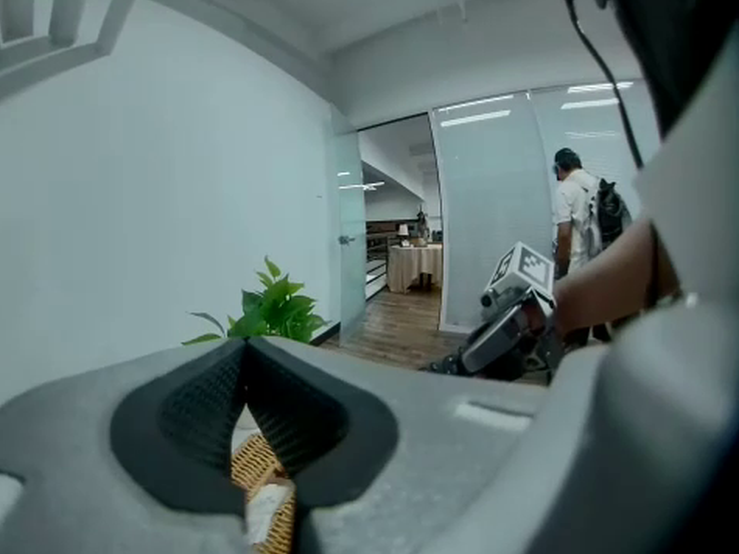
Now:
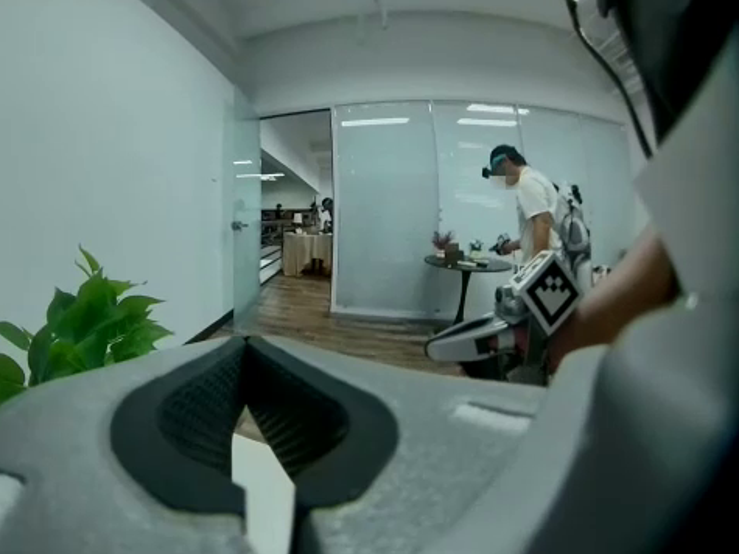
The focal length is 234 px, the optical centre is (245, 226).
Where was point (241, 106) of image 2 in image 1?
[338, 121]
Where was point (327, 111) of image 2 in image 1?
[424, 115]
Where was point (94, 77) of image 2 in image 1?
[211, 117]
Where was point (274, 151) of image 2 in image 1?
[375, 161]
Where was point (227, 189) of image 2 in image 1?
[333, 204]
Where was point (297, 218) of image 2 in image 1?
[403, 230]
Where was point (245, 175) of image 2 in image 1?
[344, 187]
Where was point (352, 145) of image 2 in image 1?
[454, 146]
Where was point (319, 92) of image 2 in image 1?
[411, 97]
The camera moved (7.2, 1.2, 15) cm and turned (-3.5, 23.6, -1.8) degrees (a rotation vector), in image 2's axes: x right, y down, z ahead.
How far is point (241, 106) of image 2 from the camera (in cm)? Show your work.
Match in image 1: (338, 121)
Lens distortion: too large to triangulate
Depth by eye ≈ 244.8 cm
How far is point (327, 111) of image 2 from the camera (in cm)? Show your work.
Match in image 1: (424, 115)
Lens distortion: too large to triangulate
Depth by eye ≈ 253.4 cm
